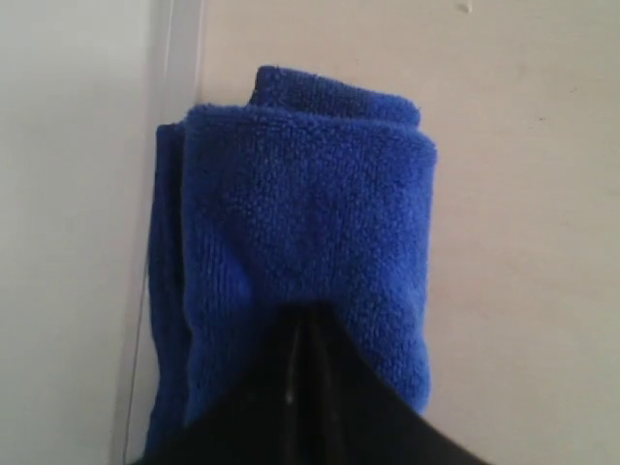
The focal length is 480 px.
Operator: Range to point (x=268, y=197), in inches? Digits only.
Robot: 4.0
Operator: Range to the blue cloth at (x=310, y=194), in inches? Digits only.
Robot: 4.0
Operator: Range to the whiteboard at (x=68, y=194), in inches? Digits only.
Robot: 5.7
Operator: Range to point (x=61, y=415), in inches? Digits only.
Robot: 5.2
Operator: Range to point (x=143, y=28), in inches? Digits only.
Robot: 6.2
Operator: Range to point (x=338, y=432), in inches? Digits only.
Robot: 2.6
